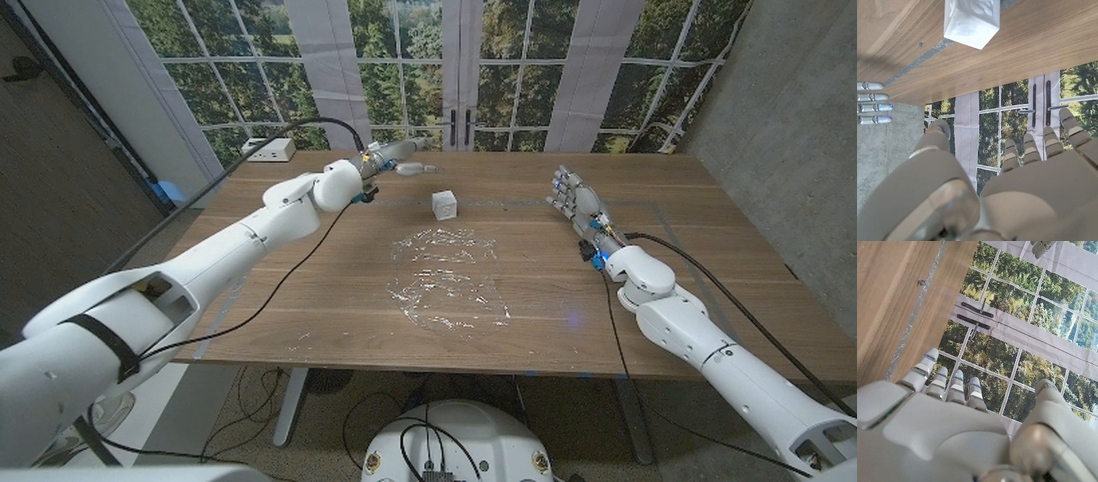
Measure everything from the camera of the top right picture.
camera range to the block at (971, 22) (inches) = 6.9
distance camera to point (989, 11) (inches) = 6.9
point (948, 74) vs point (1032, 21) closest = point (1032, 21)
